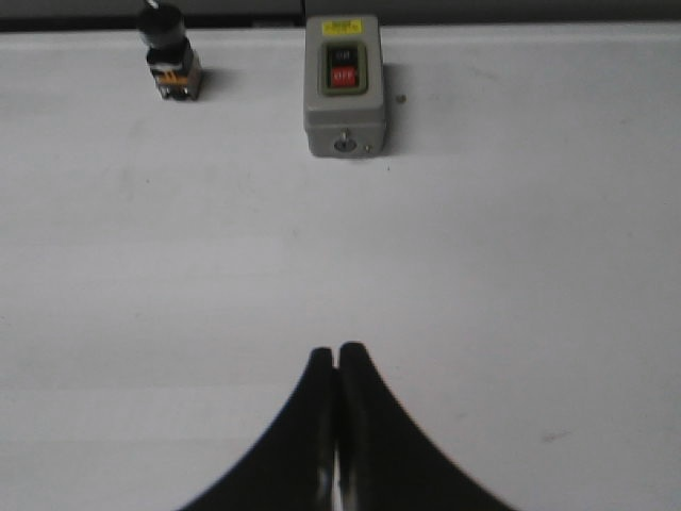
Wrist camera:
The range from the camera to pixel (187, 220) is 377 mm.
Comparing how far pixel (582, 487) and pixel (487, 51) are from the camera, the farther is pixel (487, 51).
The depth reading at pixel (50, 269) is 359 mm.
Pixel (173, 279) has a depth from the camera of 352 mm.
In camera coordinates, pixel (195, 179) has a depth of 397 mm.
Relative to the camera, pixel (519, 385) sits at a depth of 307 mm.
